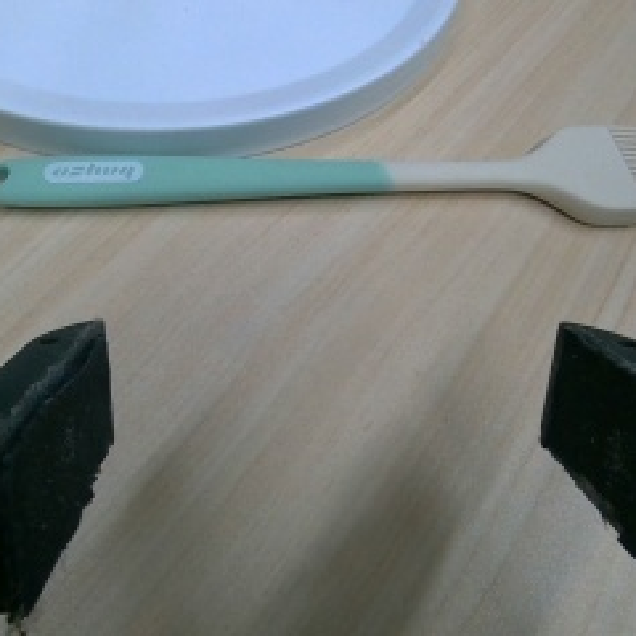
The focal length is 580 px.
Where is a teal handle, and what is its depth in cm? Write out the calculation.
Position in the image: (33, 181)
Endpoints: (176, 157), (176, 202)
Size in pixels = 202 − 157 = 45 px
True size ≈ 1.2 cm
Depth = focal length × true size / size in pixels = 580 × 1.2 / 45 = 15.5 cm
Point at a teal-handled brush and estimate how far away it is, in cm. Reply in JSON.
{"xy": [616, 176], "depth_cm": 15.6}
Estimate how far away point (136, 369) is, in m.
0.129
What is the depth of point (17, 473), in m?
0.065
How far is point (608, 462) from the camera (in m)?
0.079
